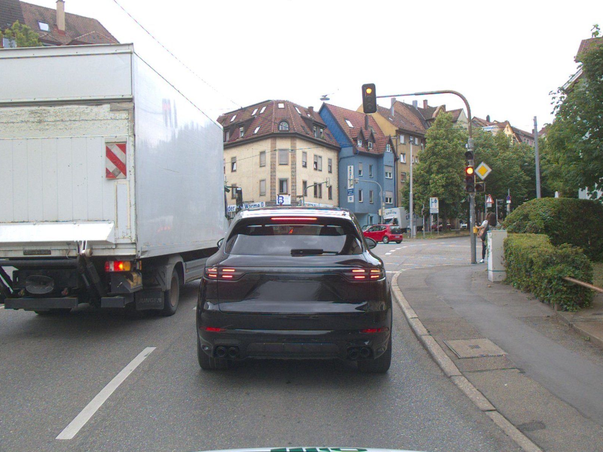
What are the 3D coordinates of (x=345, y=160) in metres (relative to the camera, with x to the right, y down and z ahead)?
(5.71, -8.11, 78.69)

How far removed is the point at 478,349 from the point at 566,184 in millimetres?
11592

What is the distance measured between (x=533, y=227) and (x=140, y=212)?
445 inches

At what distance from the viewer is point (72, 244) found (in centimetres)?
711

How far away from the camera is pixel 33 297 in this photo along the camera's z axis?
7.72 meters

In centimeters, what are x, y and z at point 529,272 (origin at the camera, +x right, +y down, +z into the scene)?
(393, 77, 1061)

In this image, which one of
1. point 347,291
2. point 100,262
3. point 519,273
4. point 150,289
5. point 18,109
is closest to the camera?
point 347,291

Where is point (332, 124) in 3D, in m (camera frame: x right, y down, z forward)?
(4.02, -12.66, 79.87)

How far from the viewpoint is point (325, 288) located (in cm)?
559

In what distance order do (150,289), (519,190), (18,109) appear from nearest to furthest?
(18,109), (150,289), (519,190)

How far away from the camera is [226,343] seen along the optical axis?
562 cm

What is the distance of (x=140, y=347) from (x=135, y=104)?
9.16 feet

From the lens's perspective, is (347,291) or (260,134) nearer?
(347,291)

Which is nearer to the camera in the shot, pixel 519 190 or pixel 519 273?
pixel 519 273

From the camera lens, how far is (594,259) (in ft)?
29.9

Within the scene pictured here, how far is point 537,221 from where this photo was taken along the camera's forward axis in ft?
51.3

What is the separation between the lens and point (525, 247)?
1048cm

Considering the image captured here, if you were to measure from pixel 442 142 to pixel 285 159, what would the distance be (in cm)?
1738

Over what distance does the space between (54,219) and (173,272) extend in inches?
103

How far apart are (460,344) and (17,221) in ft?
17.9

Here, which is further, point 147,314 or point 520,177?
point 520,177

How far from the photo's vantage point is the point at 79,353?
22.8ft

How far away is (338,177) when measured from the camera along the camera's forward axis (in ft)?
259
